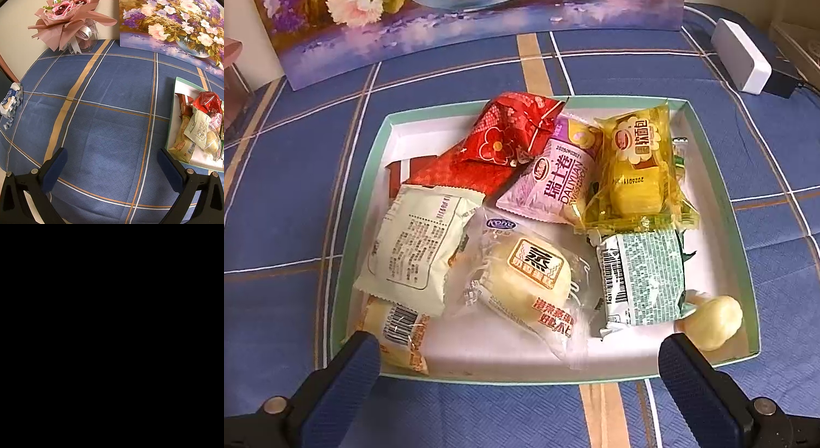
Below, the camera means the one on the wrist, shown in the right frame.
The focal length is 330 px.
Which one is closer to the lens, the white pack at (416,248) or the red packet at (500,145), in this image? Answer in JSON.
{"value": "white pack"}
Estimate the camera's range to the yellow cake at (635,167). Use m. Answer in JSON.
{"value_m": 0.191}
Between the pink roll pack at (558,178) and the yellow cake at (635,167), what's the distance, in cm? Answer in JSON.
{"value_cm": 6.0}
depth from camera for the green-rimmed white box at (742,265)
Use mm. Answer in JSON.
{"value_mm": 201}
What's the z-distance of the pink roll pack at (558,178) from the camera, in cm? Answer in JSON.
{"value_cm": 23.4}
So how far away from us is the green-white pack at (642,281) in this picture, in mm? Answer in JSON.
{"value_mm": 190}
